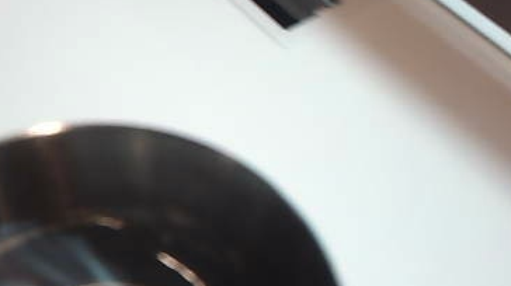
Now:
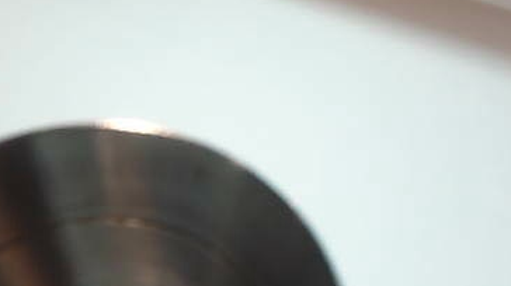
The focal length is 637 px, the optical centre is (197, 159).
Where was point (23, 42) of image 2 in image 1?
[126, 100]
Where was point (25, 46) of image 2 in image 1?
[128, 107]
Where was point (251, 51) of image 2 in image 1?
[346, 163]
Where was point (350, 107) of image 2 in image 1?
[429, 264]
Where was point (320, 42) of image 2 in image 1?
[415, 166]
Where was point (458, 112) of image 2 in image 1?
out of view
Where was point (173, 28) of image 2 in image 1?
[274, 112]
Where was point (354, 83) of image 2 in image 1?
[438, 232]
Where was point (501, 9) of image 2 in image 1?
out of view
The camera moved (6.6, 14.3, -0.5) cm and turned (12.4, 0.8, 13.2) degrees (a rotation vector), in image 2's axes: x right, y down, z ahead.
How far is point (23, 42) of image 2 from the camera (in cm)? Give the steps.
Match in image 1: (126, 100)
Lens distortion: small
With the camera's turn undone = (126, 100) rotated by (-12.4, -0.8, -13.2) degrees = (121, 256)
Shift in y = 256 - 42 = 214 px
Pixels from centre = 256 - 159 = 97 px
Depth = (focal length * move down - pixels from centre * move ahead) / shift = (637 * 14.3 - 97 * (-0.5)) / 214 = (9109.1 - (-48.5)) / 214 = 9157.6 / 214 = 42.8 cm
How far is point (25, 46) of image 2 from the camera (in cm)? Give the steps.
Match in image 1: (128, 107)
Lens distortion: small
With the camera's turn undone = (128, 107) rotated by (-12.4, -0.8, -13.2) degrees = (124, 263)
Shift in y = 263 - 46 = 217 px
Pixels from centre = 263 - 159 = 104 px
Depth = (focal length * move down - pixels from centre * move ahead) / shift = (637 * 14.3 - 104 * (-0.5)) / 217 = (9109.1 - (-52)) / 217 = 9161.1 / 217 = 42.2 cm
